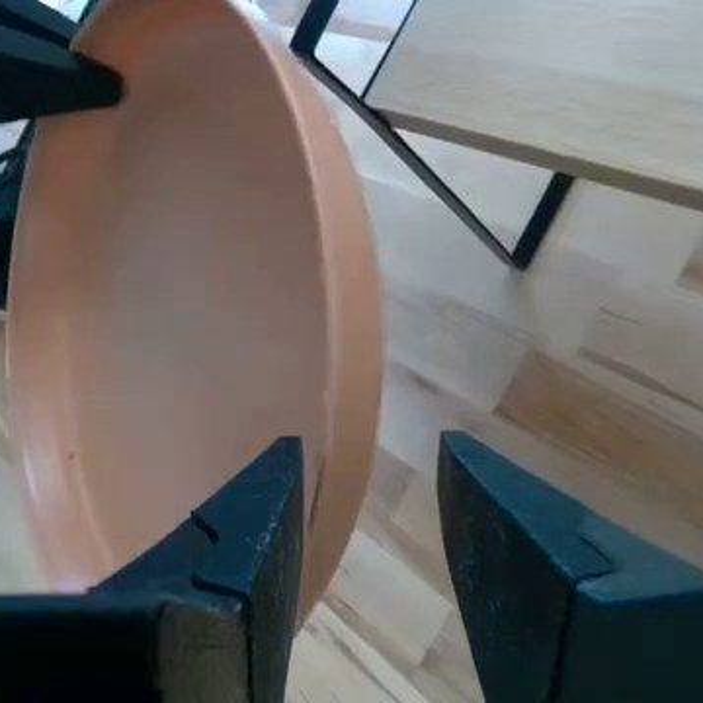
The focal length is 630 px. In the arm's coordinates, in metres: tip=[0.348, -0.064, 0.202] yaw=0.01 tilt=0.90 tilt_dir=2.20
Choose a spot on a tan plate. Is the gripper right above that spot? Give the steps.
Tan plate: at (196, 303)
Going straight down, the gripper lands at: (627, 528)
Gap right in the picture ≈ -0.073 m
Gap up in the picture ≈ 0.057 m
Picture right, in the arm's axes = (cos(yaw), sin(yaw)) = (cos(0.01), sin(0.01)) = (1.000, 0.010)
Picture up, in the arm's axes = (-sin(yaw), cos(yaw)) = (-0.010, 1.000)
Move = gap right × picture right + gap up × picture up = -0.073 × (1.000, 0.010) + 0.057 × (-0.010, 1.000) = (-0.074, 0.056) m
Goal = tip + move = (0.348, -0.064) + (-0.074, 0.056) = (0.274, -0.008) m
Distance to move = √((-0.074)² + 0.056²) = 0.093 m
Lined up (within 0.02 m)? 0.093 ≥ 0.02, so no
